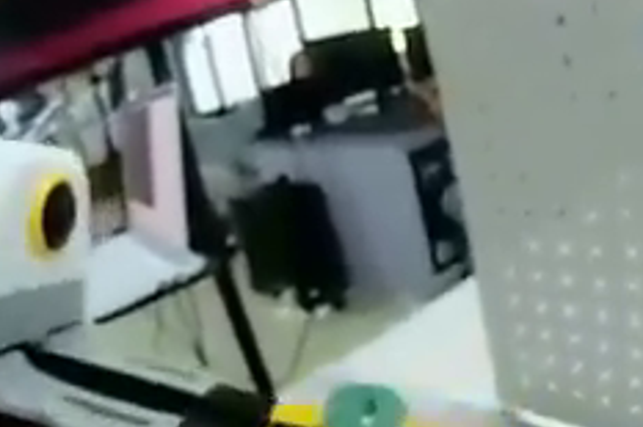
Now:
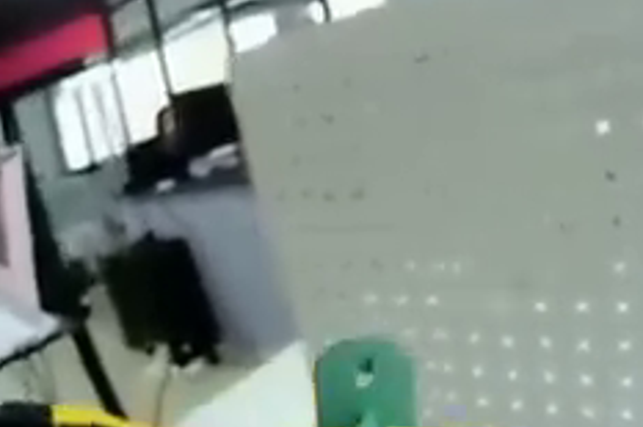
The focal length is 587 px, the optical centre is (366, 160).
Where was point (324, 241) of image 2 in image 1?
[493, 184]
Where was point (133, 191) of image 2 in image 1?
[267, 135]
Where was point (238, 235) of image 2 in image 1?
[374, 182]
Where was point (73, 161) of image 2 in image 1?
[202, 104]
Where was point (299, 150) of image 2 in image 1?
[475, 93]
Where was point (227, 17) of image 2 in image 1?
out of view
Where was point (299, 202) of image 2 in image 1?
[471, 145]
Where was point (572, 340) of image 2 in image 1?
out of view
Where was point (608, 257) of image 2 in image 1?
out of view
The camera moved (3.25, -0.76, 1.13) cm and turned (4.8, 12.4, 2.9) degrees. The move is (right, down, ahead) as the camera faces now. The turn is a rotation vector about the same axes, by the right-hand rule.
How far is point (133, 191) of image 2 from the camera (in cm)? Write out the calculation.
Match in image 1: (267, 135)
Lens distortion: too large to triangulate
Estimated depth ≈ 293.8 cm
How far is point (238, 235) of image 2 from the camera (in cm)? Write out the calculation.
Match in image 1: (374, 182)
Lens distortion: small
Corrected for the turn = (374, 182) rotated by (-4.8, -12.4, -2.9) degrees = (247, 236)
Disparity in x = 247 - 238 = 9 px, too small to triangulate
Estimated depth ≈ 261.8 cm
